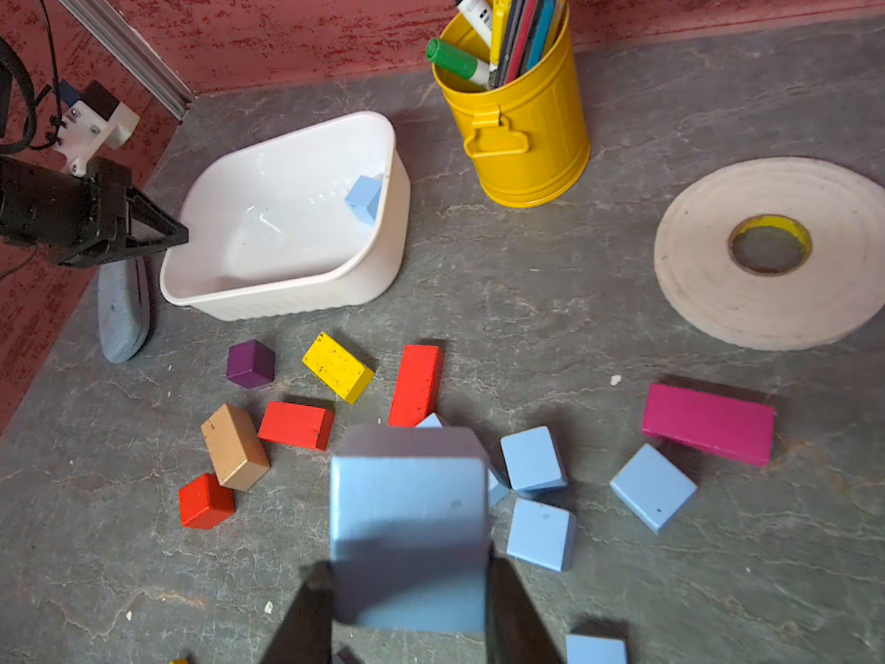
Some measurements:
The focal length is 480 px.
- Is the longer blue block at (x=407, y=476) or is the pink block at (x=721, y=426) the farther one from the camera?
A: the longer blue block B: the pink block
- B
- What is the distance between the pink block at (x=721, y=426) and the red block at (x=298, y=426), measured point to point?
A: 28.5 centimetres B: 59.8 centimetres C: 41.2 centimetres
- A
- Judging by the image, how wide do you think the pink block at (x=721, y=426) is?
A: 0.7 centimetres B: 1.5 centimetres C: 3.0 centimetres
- C
